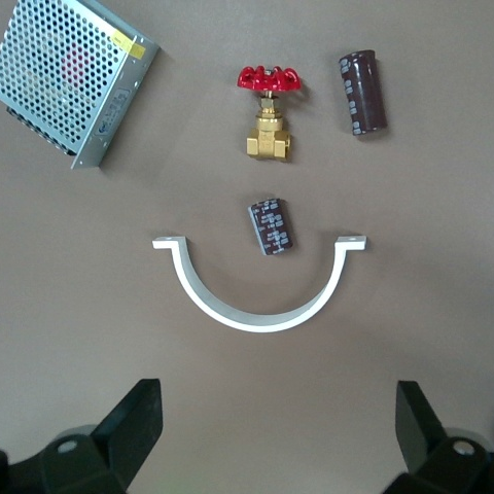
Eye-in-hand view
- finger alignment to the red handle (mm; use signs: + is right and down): [-27, -181]
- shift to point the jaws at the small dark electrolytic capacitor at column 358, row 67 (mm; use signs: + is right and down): [53, -193]
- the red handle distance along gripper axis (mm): 157
